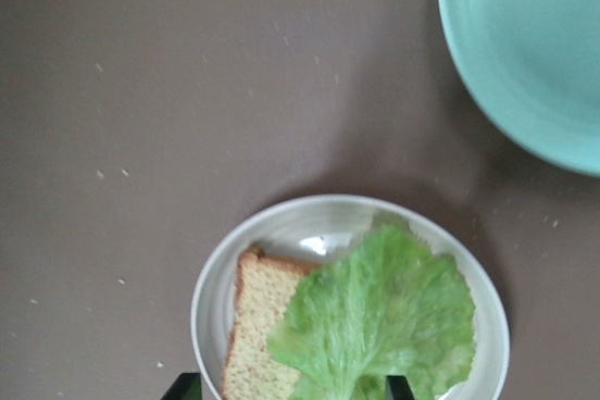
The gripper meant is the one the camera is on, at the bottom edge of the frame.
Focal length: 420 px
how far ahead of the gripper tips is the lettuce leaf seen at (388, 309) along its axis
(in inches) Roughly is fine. 3 in
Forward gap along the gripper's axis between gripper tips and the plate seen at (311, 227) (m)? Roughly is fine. 0.10 m
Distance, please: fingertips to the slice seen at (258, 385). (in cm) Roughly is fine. 12 cm
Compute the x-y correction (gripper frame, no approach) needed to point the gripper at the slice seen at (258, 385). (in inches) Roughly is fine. left: 1 in, down: 2 in
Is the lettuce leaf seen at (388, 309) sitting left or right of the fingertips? right
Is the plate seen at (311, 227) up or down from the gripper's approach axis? up
